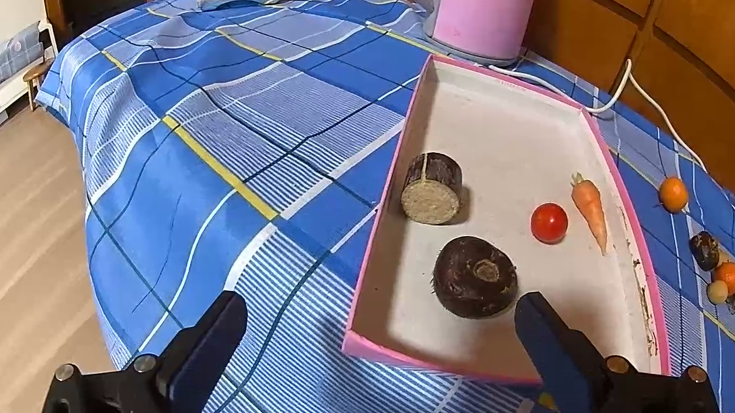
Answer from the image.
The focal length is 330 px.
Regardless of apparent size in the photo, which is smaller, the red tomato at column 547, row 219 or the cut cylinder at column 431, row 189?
The red tomato
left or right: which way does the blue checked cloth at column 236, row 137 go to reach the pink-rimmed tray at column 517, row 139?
Right
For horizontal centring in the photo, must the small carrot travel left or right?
Left
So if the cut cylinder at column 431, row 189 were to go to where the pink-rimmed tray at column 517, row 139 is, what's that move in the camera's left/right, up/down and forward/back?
Right by 101 mm, up by 50 mm, forward by 105 mm
